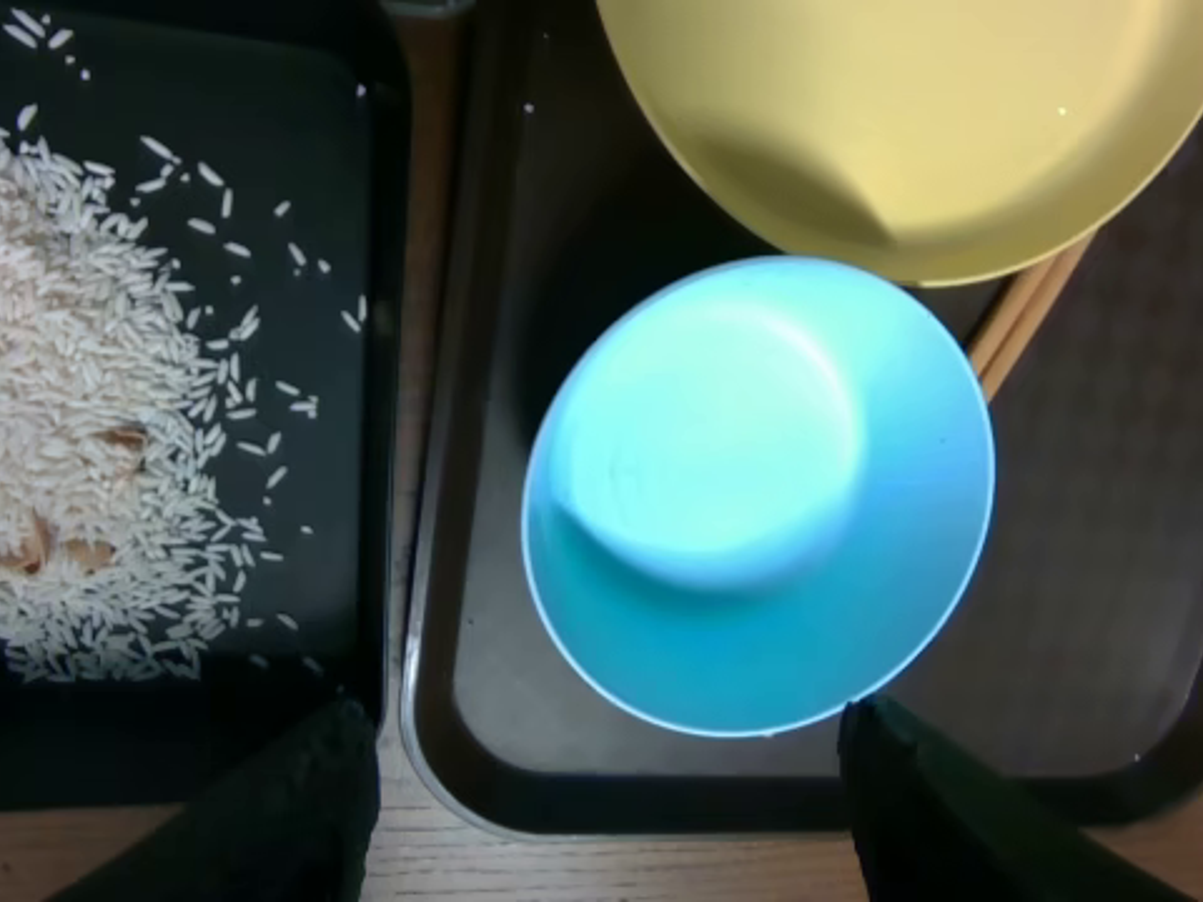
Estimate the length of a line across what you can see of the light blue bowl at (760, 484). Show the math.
Physical size ~ 12.0 cm
Edges: (581, 673), (934, 321)
Apparent size = sqrt((934 - 581)**2 + (673 - 321)**2) = 499 px
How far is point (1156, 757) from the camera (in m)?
0.301
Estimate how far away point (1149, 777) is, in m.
0.299
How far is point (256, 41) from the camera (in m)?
0.189
